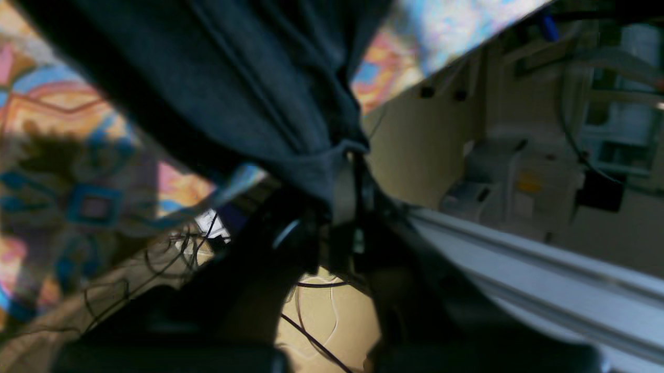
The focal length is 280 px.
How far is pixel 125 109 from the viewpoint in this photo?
0.317 ft

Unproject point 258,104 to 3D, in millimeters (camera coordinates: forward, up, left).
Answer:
(104, 30, 26)

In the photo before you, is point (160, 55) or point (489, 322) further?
point (160, 55)

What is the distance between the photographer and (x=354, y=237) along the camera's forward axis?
9.7 centimetres

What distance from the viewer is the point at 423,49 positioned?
0.649 ft

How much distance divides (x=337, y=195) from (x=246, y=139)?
0.04 meters

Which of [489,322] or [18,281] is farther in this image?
[18,281]

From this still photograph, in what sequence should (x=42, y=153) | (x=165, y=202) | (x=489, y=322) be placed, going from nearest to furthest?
(x=489, y=322) < (x=42, y=153) < (x=165, y=202)

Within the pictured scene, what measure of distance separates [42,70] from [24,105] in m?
0.01

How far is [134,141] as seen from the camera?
3.97 inches

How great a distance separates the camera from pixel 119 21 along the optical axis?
8.7 centimetres

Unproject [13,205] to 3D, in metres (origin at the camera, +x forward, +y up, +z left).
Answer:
(0.084, -0.006, 0.095)

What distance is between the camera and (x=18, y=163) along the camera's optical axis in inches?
3.29

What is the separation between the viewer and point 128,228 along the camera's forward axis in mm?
104

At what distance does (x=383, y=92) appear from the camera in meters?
0.18

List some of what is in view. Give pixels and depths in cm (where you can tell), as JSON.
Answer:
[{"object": "fabric", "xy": [232, 76], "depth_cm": 10.1}, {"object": "aluminium rail", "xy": [545, 275]}]

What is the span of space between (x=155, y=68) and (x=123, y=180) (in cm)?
4.1

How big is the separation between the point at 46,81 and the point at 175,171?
4.4cm
